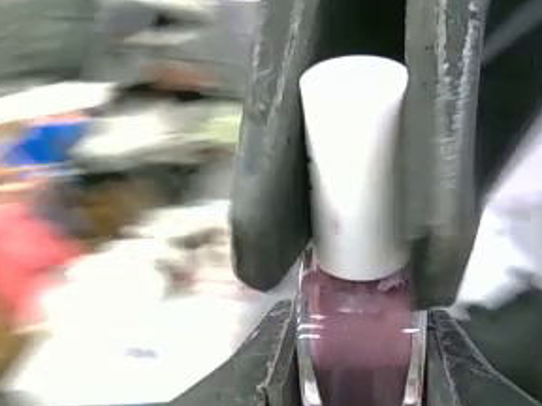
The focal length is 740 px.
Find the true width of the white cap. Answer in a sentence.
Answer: My estimate is 1.2 centimeters.
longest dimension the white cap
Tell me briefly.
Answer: Estimated 3.2 centimeters.
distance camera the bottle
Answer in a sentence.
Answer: That's 10.7 centimeters.
